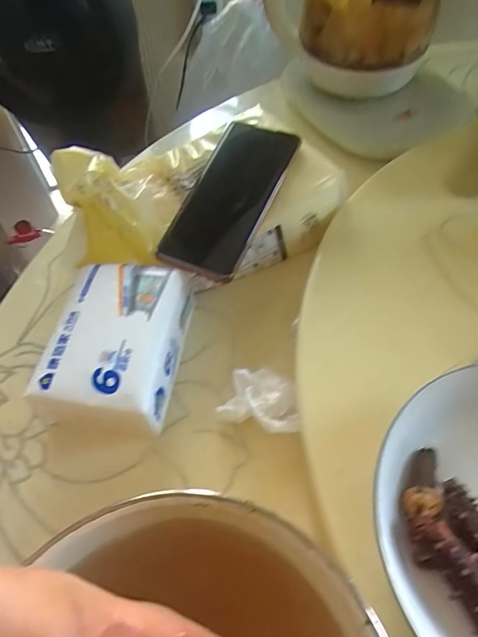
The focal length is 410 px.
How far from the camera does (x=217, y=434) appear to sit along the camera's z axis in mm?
319

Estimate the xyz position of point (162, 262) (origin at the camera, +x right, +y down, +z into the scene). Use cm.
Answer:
(-6.5, -4.7, 34.4)

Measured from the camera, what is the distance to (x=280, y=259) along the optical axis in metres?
0.403

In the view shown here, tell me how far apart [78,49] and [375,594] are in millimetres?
730

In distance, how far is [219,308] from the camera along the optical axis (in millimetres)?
385

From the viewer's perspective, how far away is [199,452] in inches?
12.42

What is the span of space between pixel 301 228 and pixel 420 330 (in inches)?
5.60

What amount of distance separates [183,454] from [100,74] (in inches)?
26.11

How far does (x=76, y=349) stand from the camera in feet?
0.982

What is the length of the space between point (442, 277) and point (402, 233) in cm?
5.4

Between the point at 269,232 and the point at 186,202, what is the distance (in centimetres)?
8.0

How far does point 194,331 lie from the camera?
37.0 cm

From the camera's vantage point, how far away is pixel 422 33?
0.456m

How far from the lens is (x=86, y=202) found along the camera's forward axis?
1.132 ft

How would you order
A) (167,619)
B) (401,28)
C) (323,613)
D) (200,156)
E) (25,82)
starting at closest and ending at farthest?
(167,619) → (323,613) → (200,156) → (401,28) → (25,82)

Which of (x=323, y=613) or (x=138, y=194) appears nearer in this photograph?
(x=323, y=613)

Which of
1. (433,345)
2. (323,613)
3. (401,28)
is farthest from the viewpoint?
(401,28)

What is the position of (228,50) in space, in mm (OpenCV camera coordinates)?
(-15, -393, 596)

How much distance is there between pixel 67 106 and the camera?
73.3cm

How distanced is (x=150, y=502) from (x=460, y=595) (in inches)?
6.44

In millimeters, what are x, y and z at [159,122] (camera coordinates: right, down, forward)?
(-152, -375, 778)

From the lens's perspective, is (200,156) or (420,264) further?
(200,156)
